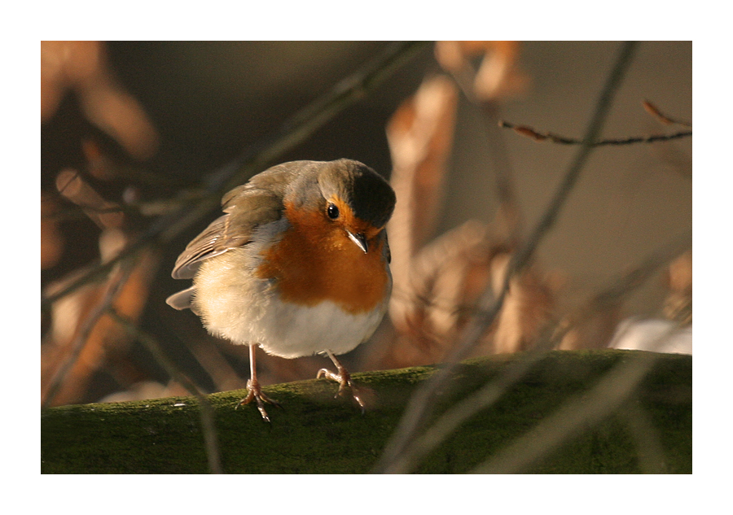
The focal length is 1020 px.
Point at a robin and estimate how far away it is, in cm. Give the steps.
Location: (293, 264)
Edges: (232, 340), (374, 172)
Span in the image = √((374 - 232)² + (340 - 172)²) = 220 px
True span ≈ 9.4 cm
Depth = focal length · true span / span in the image = 1020 · 9.4 / 220 = 43.6 cm
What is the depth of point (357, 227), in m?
0.428
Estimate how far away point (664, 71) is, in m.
0.486
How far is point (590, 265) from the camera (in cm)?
54.0
